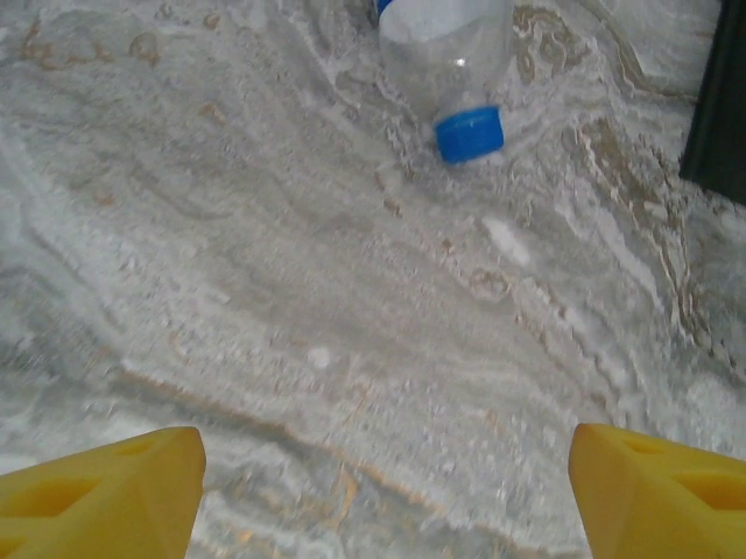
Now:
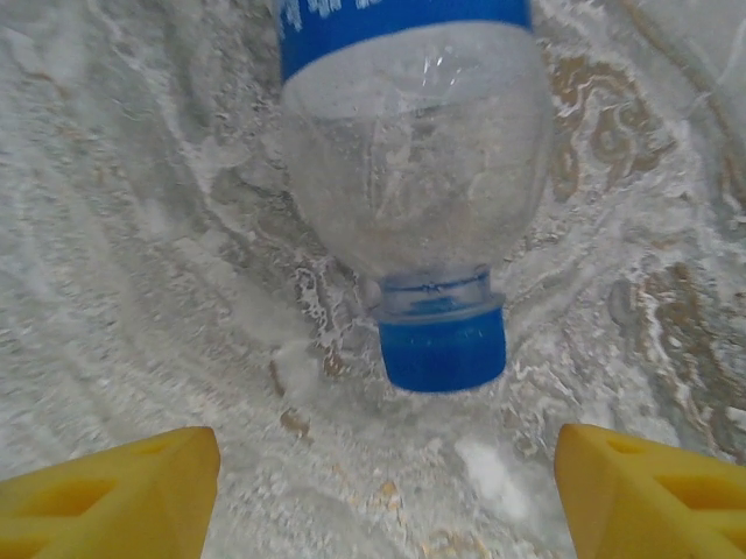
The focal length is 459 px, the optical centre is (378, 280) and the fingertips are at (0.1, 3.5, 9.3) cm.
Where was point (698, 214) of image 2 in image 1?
[609, 89]
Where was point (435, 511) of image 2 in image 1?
[475, 257]
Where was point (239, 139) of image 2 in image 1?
[346, 56]
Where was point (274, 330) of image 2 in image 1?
[375, 155]
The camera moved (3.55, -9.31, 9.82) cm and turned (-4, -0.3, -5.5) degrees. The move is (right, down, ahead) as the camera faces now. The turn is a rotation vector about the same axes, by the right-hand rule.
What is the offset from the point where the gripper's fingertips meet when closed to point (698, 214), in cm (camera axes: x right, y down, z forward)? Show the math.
Match in image 1: (609, 89)
Lens distortion: small
Corrected for the turn = (609, 89) rotated by (4, 0.3, 5.5) degrees = (639, 74)
Shift in y = 74 - 214 = -140 px
Pixels from centre = 74 - 280 = -206 px
Depth = (focal length · move down - pixels from centre · move ahead) / shift = (459 · (-9.31) - (-206) · 9.82) / (-140) = (-4273.29 - (-2022.92)) / (-140) = -2250.37 / (-140) = 16.1 cm
Right of the camera ≈ 11.4 cm
Down from the camera ≈ -2.3 cm
Offset = (right, down, depth) - fingertips = (11.4, -2.3, 16.1) - (0.1, 3.5, 9.3) = (11.3, -5.8, 6.8) cm
Would the fingertips close on that exact spot? no
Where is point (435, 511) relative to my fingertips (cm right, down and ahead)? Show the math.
Match in image 1: (475, 257)
Lens distortion: small
Corrected for the turn = (475, 257) rotated by (4, 0.3, 5.5) degrees = (481, 234)
Shift in y = 234 - 511 = -277 px
Pixels from centre = 234 - 280 = -46 px
Depth = (focal length · move down - pixels from centre · move ahead) / shift = (459 · (-9.31) - (-46) · 9.82) / (-277) = (-4273.29 - (-451.72)) / (-277) = -3821.57 / (-277) = 13.8 cm
Right of the camera = (x - centre x) · depth / focal length = (435 - 378) · 13.8 / 459 = 1.7 cm
Down from the camera = (y - centre y) · depth / focal length = (511 - 280) · 13.8 / 459 = 6.9 cm
Offset = (right, down, depth) - fingertips = (1.7, 6.9, 13.8) - (0.1, 3.5, 9.3) = (1.6, 3.4, 4.5) cm
Would the fingertips close on that exact spot? no
